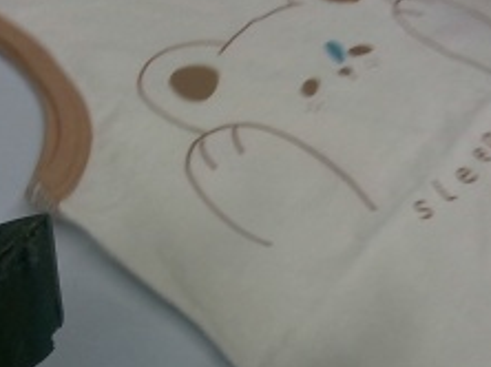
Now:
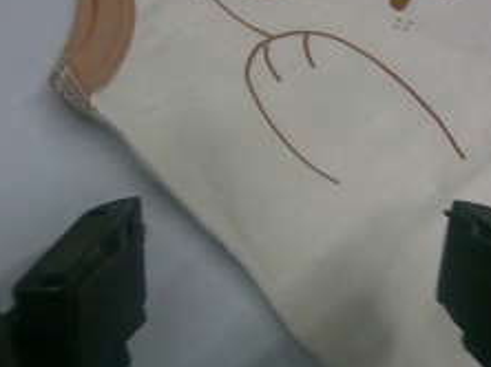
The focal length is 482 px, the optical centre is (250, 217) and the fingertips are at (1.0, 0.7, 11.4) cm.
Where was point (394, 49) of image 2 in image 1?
[308, 129]
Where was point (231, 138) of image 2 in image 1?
[178, 221]
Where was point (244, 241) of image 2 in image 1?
[195, 304]
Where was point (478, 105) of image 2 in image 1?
[383, 164]
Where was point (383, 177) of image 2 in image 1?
[308, 236]
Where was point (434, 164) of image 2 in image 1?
[350, 219]
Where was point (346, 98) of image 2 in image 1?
[271, 175]
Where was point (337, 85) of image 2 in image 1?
[263, 165]
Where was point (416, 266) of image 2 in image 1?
[341, 306]
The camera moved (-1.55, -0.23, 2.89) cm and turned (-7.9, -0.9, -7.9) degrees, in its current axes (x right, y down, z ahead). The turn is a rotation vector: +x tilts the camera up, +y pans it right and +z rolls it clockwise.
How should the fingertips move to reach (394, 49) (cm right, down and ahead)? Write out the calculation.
Match in image 1: (308, 129)
Lens distortion: small
With the camera's turn undone = (308, 129) rotated by (7.9, 0.9, 7.9) degrees = (334, 68)
Disparity in x = 334 - 394 = -60 px
Pixels from centre = 334 - 250 = 84 px
Depth = (focal length × move right - pixels from centre × move ahead) / disparity = (482 × (-1.55) - 84 × 2.89) / (-60) = (-747.1 - 242.76) / (-60) = -989.86 / (-60) = 16.5 cm
Right of the camera = (x - centre x) × depth / focal length = (394 - 250) × 16.5 / 482 = 4.9 cm
Down from the camera = (y - centre y) × depth / focal length = (49 - 217) × 16.5 / 482 = -5.8 cm
From the fingertips = (right, down, depth) - fingertips = (4.9, -5.8, 16.5) - (1.0, 0.7, 11.4) = (3.9, -6.5, 5.1) cm
Between the fingers? no
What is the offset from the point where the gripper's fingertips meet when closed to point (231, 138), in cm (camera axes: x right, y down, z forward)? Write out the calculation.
Match in image 1: (178, 221)
Lens distortion: small
With the camera's turn undone = (178, 221) rotated by (7.9, 0.9, 7.9) degrees = (190, 145)
Disparity in x = 190 - 231 = -41 px
Pixels from centre = 190 - 250 = -60 px
Depth = (focal length × move right - pixels from centre × move ahead) / disparity = (482 × (-1.55) - (-60) × 2.89) / (-41) = (-747.1 - (-173.4)) / (-41) = -573.7 / (-41) = 14.0 cm
Right of the camera = (x - centre x) × depth / focal length = (231 - 250) × 14.0 / 482 = -0.6 cm
Down from the camera = (y - centre y) × depth / focal length = (138 - 217) × 14.0 / 482 = -2.3 cm
From the fingertips = (right, down, depth) - fingertips = (-0.6, -2.3, 14.0) - (1.0, 0.7, 11.4) = (-1.6, -3.0, 2.6) cm
Between the fingers? no
